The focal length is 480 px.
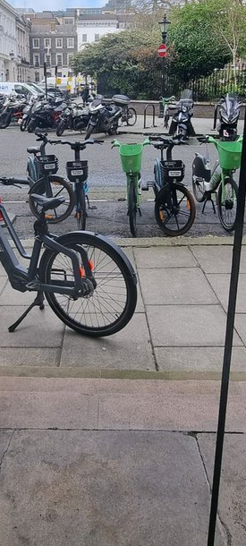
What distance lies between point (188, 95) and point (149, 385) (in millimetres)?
7093

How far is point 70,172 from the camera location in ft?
14.3

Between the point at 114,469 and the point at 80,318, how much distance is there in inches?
56.2

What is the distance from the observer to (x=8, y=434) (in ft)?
5.97

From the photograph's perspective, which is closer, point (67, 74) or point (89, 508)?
point (89, 508)

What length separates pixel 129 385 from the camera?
2220 millimetres

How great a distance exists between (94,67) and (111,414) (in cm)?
1177

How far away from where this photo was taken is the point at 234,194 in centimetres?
508

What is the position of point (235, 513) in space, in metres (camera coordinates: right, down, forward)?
(0.32, 0.68, 1.54)

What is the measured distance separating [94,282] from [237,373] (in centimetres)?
89

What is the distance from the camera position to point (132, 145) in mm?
4740

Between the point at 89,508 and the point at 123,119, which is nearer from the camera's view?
the point at 89,508

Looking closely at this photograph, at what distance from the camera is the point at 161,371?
2.51 m

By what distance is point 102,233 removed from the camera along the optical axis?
16.7ft

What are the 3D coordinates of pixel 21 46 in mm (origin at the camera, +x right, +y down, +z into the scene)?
(-821, -1850, 3631)

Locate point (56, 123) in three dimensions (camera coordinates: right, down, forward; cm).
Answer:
(-179, -407, 1242)

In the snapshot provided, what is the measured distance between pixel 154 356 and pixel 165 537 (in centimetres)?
127

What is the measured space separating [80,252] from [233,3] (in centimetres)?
172

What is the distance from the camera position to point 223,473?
165 centimetres

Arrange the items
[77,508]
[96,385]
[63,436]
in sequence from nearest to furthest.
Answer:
[77,508] < [63,436] < [96,385]

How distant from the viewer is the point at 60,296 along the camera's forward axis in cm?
335

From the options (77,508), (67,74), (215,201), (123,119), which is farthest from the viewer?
(67,74)

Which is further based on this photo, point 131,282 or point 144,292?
point 144,292
